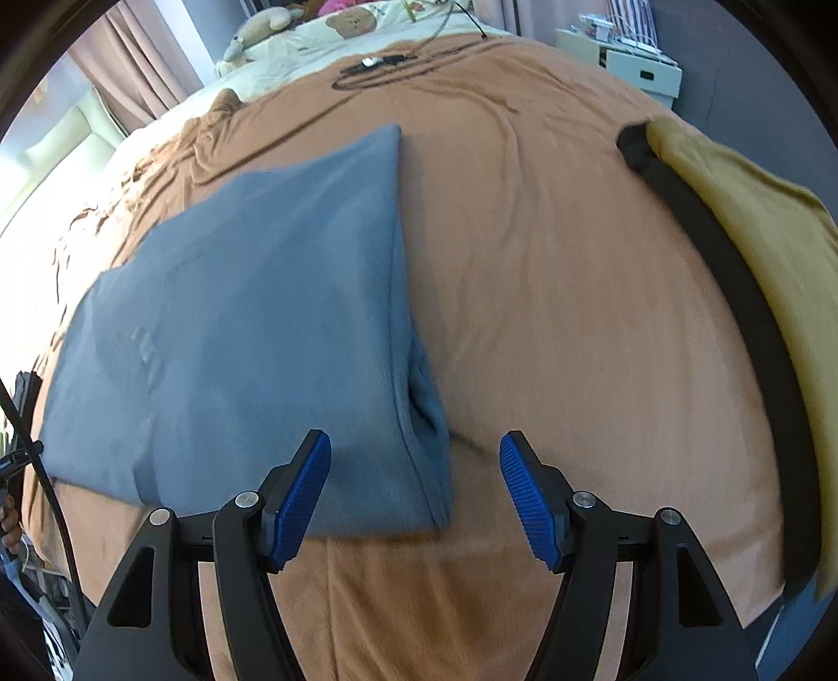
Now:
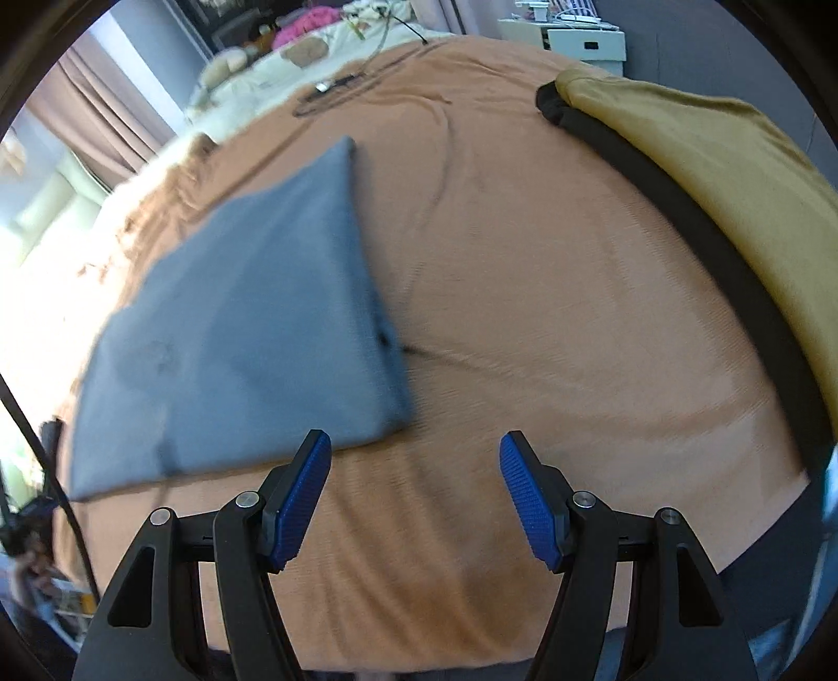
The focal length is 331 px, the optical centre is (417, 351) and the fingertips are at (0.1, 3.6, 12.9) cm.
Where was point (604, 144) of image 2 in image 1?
[693, 218]
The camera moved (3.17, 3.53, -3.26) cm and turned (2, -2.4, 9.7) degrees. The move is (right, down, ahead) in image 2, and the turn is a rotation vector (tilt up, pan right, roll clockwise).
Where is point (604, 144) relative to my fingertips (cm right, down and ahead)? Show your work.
Match in image 1: (693, 218)
Lens distortion: too large to triangulate
Estimated depth: about 16.9 cm
Right of the camera: about 13.0 cm
Down from the camera: about -14.4 cm
From the fingertips = (right, down, depth) - fingertips = (13.0, -14.4, 16.9) - (0.1, 3.6, 12.9) = (12.9, -18.0, 4.0) cm
Between the fingers? no
